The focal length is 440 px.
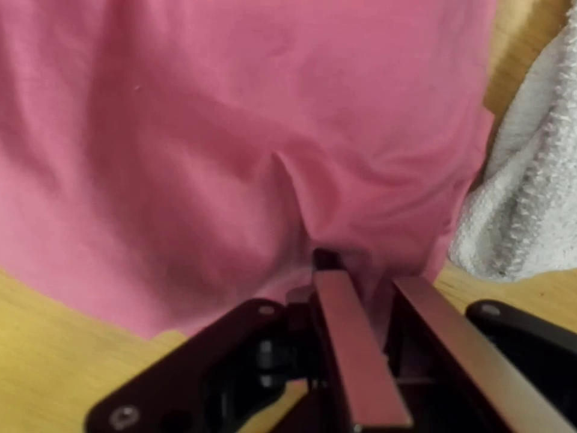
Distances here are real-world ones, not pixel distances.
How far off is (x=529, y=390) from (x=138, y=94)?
0.15 metres

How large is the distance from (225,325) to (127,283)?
0.07 meters

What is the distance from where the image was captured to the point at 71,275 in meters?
0.17

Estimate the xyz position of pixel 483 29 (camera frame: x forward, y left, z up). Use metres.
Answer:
(0.148, -0.064, 0.061)

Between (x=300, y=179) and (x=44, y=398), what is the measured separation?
19.6 cm

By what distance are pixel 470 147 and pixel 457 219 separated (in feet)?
0.08

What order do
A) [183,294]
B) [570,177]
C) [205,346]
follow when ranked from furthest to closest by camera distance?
[183,294]
[570,177]
[205,346]

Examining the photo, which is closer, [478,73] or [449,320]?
[449,320]

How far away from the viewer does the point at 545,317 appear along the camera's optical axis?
0.674 feet

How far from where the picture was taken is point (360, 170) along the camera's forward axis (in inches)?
6.05

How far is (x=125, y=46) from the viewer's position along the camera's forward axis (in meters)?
0.16

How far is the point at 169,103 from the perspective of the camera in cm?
16.2

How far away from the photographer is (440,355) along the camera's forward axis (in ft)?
0.33

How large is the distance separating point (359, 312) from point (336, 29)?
9.4cm

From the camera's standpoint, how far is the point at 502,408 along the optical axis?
78 mm

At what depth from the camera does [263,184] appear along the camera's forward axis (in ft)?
0.53

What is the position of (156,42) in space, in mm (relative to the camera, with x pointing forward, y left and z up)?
(156, 47, 62)

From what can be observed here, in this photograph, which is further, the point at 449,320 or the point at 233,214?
the point at 233,214

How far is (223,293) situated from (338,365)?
3.46 inches

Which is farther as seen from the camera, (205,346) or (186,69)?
(186,69)

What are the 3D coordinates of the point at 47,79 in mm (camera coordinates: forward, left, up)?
(153, 86, 49)

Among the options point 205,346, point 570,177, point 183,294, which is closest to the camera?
point 205,346

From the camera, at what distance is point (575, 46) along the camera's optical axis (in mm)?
143
